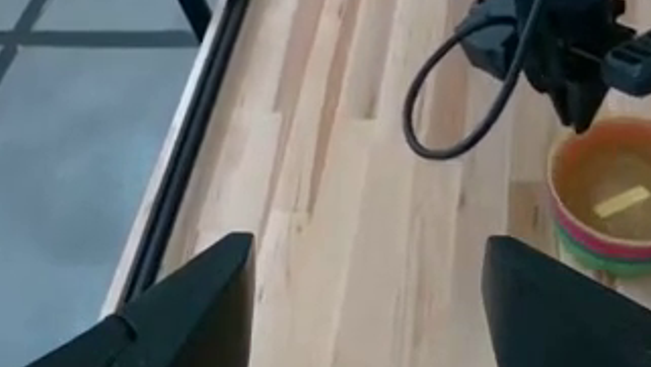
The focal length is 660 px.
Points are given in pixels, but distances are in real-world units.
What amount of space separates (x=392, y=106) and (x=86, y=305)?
126.3cm

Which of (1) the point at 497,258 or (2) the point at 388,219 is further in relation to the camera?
(2) the point at 388,219

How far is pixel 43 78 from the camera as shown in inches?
86.92

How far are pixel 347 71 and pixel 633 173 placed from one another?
31.6 cm

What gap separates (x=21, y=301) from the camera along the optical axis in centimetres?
173.3

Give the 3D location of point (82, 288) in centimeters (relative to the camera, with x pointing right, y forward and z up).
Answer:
(-63.3, 171.3, -27.3)

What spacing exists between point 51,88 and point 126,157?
0.470 m

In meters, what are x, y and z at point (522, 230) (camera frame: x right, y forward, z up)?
(0.176, 0.592, -0.041)

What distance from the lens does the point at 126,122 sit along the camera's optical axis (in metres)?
2.012

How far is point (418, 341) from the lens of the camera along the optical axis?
559mm

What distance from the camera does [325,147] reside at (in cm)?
68.4

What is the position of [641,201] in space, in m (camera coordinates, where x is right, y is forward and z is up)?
(0.264, 0.549, -0.015)

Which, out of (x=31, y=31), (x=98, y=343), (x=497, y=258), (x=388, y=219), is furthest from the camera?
(x=31, y=31)

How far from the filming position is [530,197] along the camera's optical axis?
60.7 centimetres

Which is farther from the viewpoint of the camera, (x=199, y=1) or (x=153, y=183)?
(x=199, y=1)

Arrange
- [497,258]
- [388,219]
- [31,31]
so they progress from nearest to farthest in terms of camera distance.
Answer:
[497,258] → [388,219] → [31,31]

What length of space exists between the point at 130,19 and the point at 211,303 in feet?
7.833

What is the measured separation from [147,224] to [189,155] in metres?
0.092

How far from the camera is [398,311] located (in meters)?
0.576

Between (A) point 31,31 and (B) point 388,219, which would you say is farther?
(A) point 31,31

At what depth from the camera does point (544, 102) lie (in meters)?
0.658

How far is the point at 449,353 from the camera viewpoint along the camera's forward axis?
0.548 m

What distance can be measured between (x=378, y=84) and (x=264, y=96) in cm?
12.9
